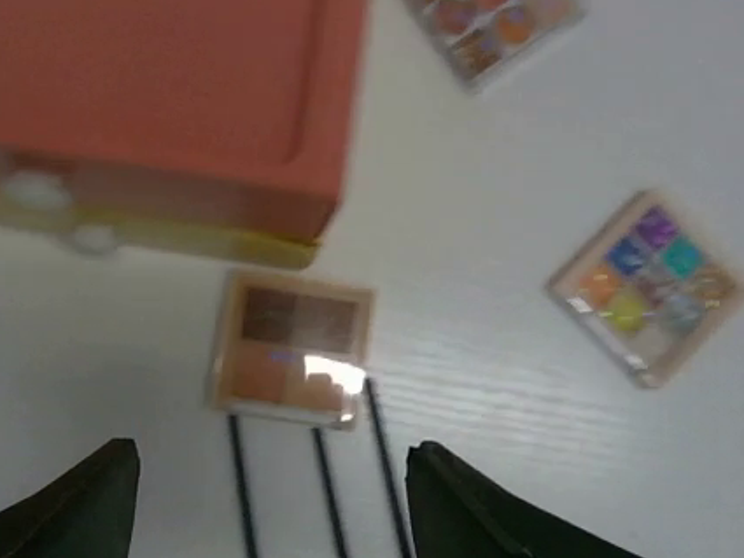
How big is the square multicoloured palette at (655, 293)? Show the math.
Physical span ~ 7.2 cm
Edge pixels: (597, 235), (702, 340)
Span in the image = sqrt((702 - 597)**2 + (340 - 235)**2) = 148 px
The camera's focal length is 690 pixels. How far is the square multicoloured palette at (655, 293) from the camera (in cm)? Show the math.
Depth = focal length * physical span / span in the image = 690 * 7.2 / 148 = 33.6 cm
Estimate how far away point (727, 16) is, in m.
0.336
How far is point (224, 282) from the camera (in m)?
0.330
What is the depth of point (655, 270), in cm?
32.9
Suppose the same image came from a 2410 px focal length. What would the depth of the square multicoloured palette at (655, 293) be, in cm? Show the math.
Depth = focal length * physical span / span in the image = 2410 * 7.2 / 148 = 117.2 cm
